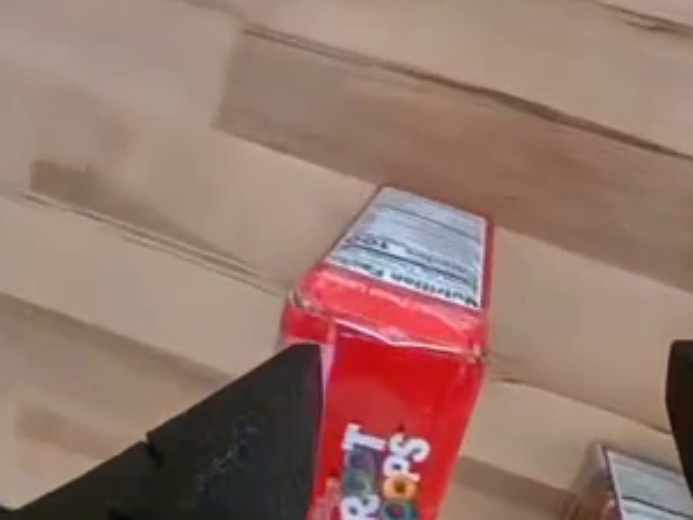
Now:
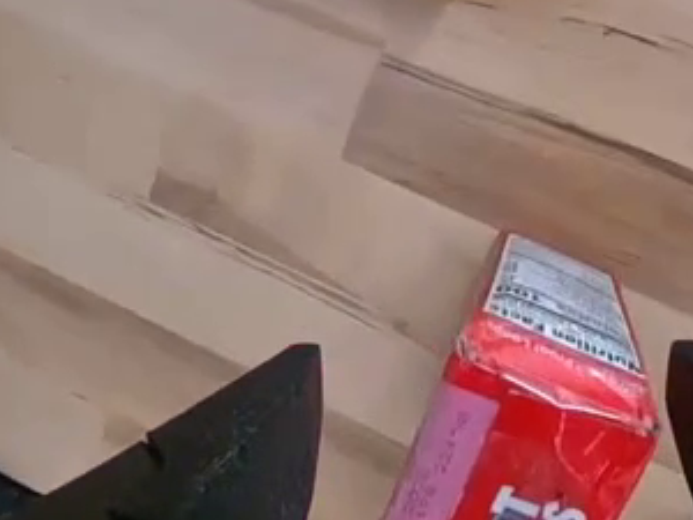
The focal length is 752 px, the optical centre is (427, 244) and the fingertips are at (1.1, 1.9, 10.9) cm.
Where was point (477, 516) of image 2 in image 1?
[330, 455]
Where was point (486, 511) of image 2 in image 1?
[337, 449]
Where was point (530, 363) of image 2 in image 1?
[364, 306]
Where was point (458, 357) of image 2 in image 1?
[292, 307]
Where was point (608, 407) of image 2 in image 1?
[439, 340]
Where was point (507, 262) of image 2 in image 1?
[368, 214]
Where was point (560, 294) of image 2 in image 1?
[413, 240]
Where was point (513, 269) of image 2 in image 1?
[372, 220]
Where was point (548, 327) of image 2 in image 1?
[388, 271]
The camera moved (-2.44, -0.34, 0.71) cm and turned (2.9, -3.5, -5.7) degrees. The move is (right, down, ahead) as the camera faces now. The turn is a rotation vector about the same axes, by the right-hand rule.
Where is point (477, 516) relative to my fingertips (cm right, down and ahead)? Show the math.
In image 1: (330, 455)
Lens distortion: small
Corrected for the turn = (330, 455) rotated by (-2.9, 3.5, 5.7) degrees = (353, 486)
Parallax in x = 353 - 477 = -124 px
Pixels from centre = 353 - 427 = -74 px
Depth = (focal length * move right - pixels from centre * move ahead) / parallax = (752 * (-2.44) - (-74) * 0.71) / (-124) = (-1834.88 - (-52.54)) / (-124) = -1782.34 / (-124) = 14.4 cm
Right of the camera = (x - centre x) * depth / focal length = (477 - 427) * 14.4 / 752 = 1.0 cm
Down from the camera = (y - centre y) * depth / focal length = (516 - 244) * 14.4 / 752 = 5.2 cm
Offset = (right, down, depth) - fingertips = (1.0, 5.2, 14.4) - (1.1, 1.9, 10.9) = (-0.1, 3.3, 3.5) cm
Between the fingers? no
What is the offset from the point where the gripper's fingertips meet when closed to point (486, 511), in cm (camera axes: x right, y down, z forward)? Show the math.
In image 1: (337, 449)
Lens distortion: small
Corrected for the turn = (337, 449) rotated by (-2.9, 3.5, 5.7) degrees = (360, 481)
Parallax in x = 360 - 486 = -126 px
Pixels from centre = 360 - 427 = -67 px
Depth = (focal length * move right - pixels from centre * move ahead) / parallax = (752 * (-2.44) - (-67) * 0.71) / (-126) = (-1834.88 - (-47.57)) / (-126) = -1787.31 / (-126) = 14.2 cm
Right of the camera = (x - centre x) * depth / focal length = (486 - 427) * 14.2 / 752 = 1.1 cm
Down from the camera = (y - centre y) * depth / focal length = (511 - 244) * 14.2 / 752 = 5.0 cm
Offset = (right, down, depth) - fingertips = (1.1, 5.0, 14.2) - (1.1, 1.9, 10.9) = (0.0, 3.1, 3.3) cm
Between the fingers? no
